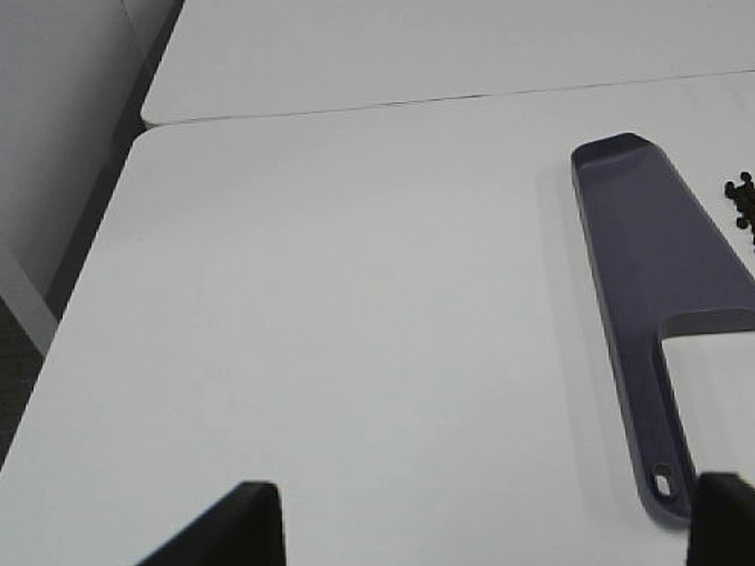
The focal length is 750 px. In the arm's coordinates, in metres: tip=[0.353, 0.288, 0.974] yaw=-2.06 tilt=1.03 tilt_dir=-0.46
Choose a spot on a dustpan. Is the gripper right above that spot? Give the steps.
Dustpan: pixel (670, 290)
Where the gripper would land: below the picture
Gap right in the picture ≈ 0.118 m
Gap up in the picture ≈ 0.277 m
Picture right, in the arm's axes = (cos(yaw), sin(yaw)) = (cos(-2.06), sin(-2.06)) = (-0.470, -0.883)
Picture up, in the arm's axes = (-sin(yaw), cos(yaw)) = (0.883, -0.470)
Move = gap right × picture right + gap up × picture up = 0.118 × (-0.470, -0.883) + 0.277 × (0.883, -0.470) = (0.189, -0.234) m
Goal = tip + move = (0.353, 0.288) + (0.189, -0.234) = (0.542, 0.054) m
Length of the move = √(0.189² + (-0.234)²) = 0.301 m
Lined up (within 0.02 m)? 0.301 ≥ 0.02, so no
